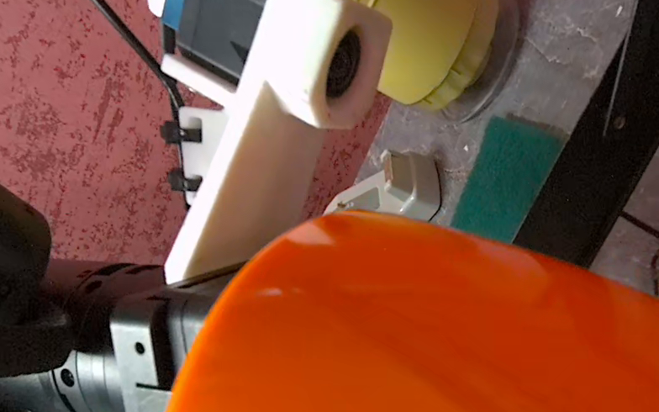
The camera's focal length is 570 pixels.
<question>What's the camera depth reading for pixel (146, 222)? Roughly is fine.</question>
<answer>65 cm.</answer>
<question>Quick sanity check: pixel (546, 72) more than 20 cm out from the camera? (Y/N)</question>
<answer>Y.</answer>
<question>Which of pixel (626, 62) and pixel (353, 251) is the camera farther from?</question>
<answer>Pixel (626, 62).</answer>
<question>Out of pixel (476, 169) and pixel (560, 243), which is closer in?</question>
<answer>Pixel (560, 243).</answer>
